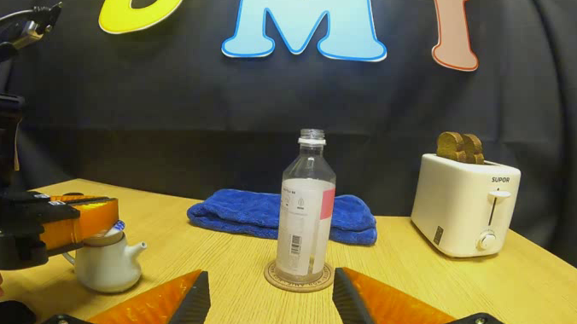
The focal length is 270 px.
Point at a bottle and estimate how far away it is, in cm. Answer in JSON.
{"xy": [307, 196], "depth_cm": 25.8}
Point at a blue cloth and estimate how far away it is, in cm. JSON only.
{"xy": [239, 211], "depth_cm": 43.8}
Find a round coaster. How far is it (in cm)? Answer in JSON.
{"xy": [323, 281], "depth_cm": 27.8}
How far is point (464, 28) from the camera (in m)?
0.458
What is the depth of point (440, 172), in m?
0.369
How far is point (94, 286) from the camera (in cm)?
20.3
